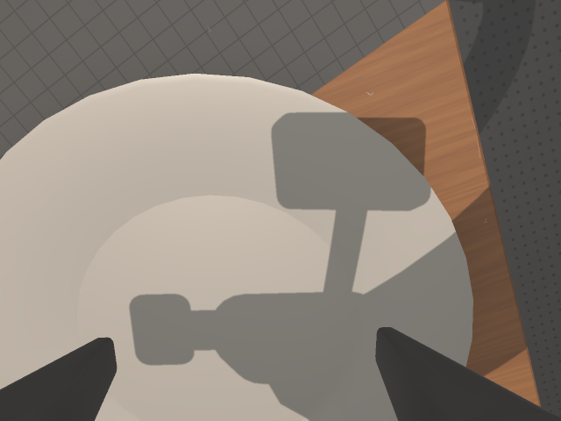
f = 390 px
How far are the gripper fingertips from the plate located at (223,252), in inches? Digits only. 2.3
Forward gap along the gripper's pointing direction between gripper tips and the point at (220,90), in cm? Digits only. 3.9
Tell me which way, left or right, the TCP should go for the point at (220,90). left
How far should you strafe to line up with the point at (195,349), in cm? left by 3.2
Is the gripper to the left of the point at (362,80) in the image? Yes
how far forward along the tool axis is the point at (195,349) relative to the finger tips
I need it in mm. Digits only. 54
